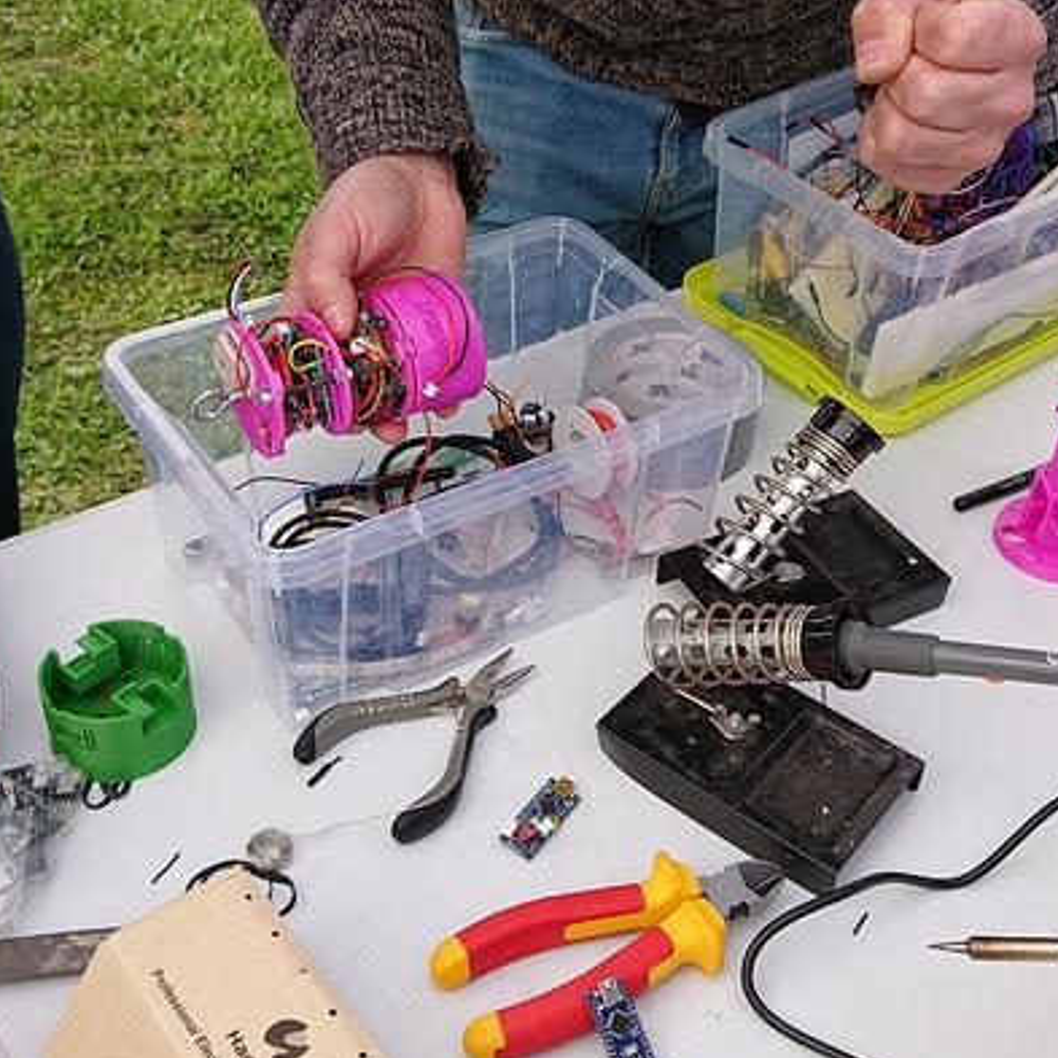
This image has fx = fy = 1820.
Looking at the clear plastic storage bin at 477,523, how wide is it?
16.8 centimeters.

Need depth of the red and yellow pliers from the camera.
63.4 centimeters.

